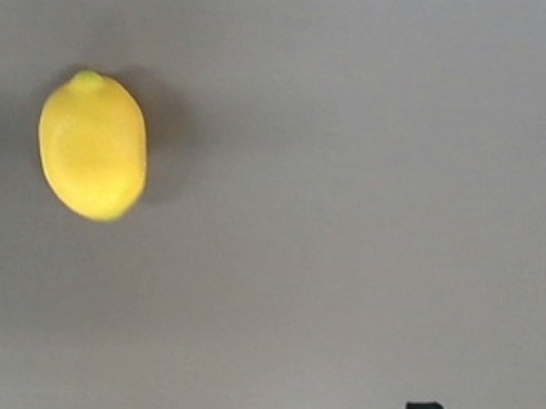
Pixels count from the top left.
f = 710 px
I'm curious how long the lemon is.

87 mm

Is the breadth of the lemon smaller than 80 mm?

yes

What's the depth of the lemon in this frame?

399 mm

